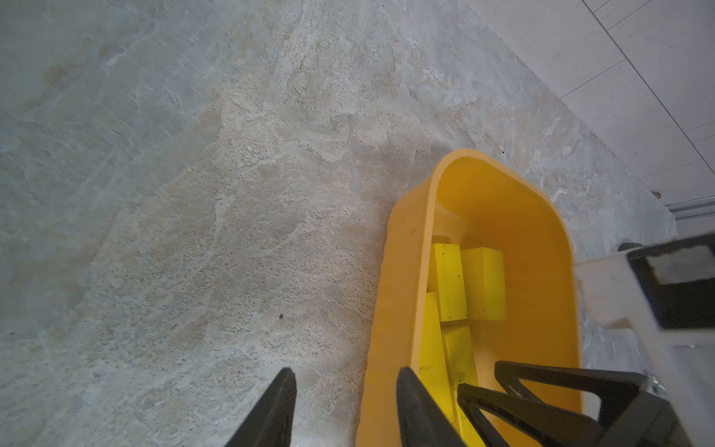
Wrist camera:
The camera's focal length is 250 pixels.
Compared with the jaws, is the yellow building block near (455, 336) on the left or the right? Right
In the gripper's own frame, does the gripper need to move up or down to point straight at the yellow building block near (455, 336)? Down
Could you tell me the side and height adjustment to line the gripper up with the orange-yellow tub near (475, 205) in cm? Right: 11.8cm, then up: 0.6cm
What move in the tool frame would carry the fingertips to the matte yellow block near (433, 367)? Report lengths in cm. Right: 6.1cm, then down: 7.2cm, then forward: 5.7cm
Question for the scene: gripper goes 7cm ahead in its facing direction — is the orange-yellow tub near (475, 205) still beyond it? Yes
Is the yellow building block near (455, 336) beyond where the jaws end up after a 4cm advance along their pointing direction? Yes
